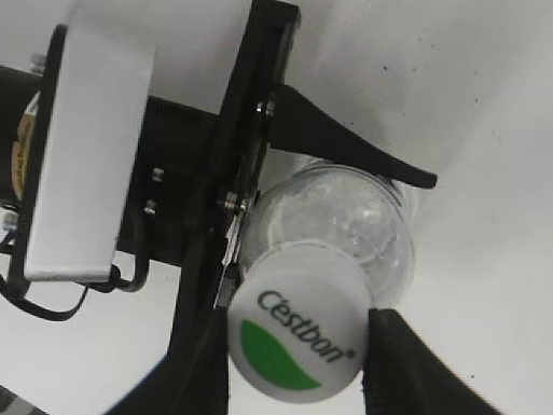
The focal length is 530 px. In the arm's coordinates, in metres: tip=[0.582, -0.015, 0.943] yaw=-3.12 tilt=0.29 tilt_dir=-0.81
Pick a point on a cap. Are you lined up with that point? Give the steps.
Cap: at (299, 335)
Where the gripper would land: (299, 349)
Gap right in the image ≈ 0.001 m
Gap up in the image ≈ 0.007 m
Image right, in the arm's axes = (cos(yaw), sin(yaw)) = (cos(-3.12), sin(-3.12)) = (-1.000, -0.022)
Image up, in the arm's axes = (-sin(yaw), cos(yaw)) = (0.022, -1.000)
Move = gap right × image right + gap up × image up = 0.001 × (-1.000, -0.022) + 0.007 × (0.022, -1.000) = (-0.001, -0.007) m
Target = tip + move = (0.582, -0.015) + (-0.001, -0.007) = (0.581, -0.022) m
Length of the move = √((-0.001)² + (-0.007)²) = 0.007 m
Lined up (within 0.02 m)? 0.007 < 0.02, so yes
